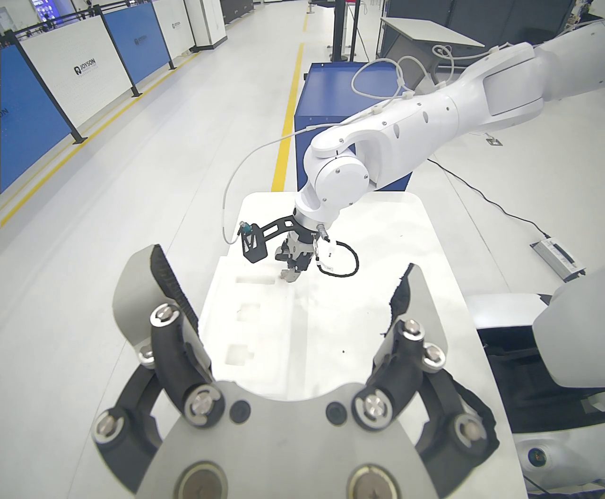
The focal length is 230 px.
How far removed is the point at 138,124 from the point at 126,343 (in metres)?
2.770

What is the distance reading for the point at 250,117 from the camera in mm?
2541

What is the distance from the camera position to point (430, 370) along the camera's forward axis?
0.075 metres

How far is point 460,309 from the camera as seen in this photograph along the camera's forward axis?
503 mm

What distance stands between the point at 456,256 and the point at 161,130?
10.162ft

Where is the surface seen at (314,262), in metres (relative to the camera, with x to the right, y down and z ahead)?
(0.067, 0.023, 0.606)

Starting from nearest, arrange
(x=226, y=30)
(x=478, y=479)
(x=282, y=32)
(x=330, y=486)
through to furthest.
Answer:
(x=330, y=486) < (x=478, y=479) < (x=282, y=32) < (x=226, y=30)

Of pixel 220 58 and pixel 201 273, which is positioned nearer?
pixel 201 273

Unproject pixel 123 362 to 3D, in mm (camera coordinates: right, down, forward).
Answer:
(-802, 526, 1048)

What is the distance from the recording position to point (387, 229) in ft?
2.177

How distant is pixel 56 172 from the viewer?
216.7cm

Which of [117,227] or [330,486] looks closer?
[330,486]

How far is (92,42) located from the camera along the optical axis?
8.094 ft

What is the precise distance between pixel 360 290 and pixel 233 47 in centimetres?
631.7

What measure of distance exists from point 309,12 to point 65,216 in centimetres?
754.4

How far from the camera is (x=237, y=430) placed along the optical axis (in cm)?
5.5

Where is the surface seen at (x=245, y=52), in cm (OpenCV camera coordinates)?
(-89.5, -406.9, 436.0)

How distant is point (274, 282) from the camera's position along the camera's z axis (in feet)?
1.783

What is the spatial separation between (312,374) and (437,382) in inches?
16.40

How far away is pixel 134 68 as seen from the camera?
3234 millimetres

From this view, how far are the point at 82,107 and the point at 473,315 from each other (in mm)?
4142

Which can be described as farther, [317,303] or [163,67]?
[163,67]

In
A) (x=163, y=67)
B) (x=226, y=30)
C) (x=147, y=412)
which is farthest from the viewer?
(x=226, y=30)
